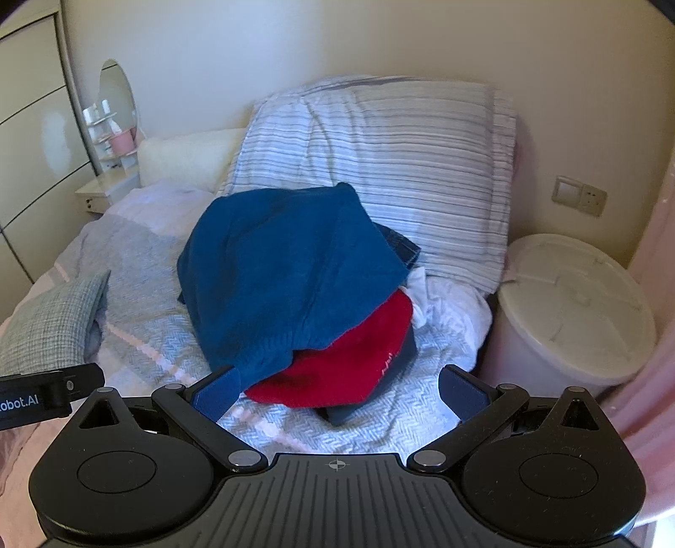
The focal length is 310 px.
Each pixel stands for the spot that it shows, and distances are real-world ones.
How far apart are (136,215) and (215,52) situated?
66.0cm

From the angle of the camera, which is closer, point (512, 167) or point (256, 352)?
point (256, 352)

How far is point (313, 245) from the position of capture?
47.2cm

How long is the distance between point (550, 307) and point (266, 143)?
816mm

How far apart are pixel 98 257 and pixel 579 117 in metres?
1.526

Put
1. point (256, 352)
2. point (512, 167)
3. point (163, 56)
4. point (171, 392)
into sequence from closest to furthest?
point (171, 392)
point (256, 352)
point (512, 167)
point (163, 56)

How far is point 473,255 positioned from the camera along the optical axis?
0.651m

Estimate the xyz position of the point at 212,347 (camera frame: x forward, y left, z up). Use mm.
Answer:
(482, 207, -83)

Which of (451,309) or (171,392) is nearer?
(171,392)

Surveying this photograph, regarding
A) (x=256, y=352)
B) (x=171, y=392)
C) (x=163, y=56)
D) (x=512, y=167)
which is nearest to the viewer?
(x=171, y=392)

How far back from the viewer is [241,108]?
0.957 metres

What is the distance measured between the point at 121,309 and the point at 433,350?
0.772 m

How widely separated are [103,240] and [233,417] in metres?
0.834

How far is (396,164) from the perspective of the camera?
0.649 m

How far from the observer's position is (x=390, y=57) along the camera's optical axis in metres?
0.676

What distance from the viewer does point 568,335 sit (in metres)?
0.567

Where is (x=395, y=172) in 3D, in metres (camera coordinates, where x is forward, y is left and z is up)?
(0.653, -0.125, 0.276)

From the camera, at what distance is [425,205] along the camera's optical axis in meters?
0.648

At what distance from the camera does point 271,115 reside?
2.453 ft

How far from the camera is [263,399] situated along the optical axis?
0.495 meters

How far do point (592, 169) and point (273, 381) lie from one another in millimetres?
979

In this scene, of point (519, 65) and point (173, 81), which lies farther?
point (173, 81)

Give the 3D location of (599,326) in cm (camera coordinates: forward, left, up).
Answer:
(56.8, -63.0, -7.2)
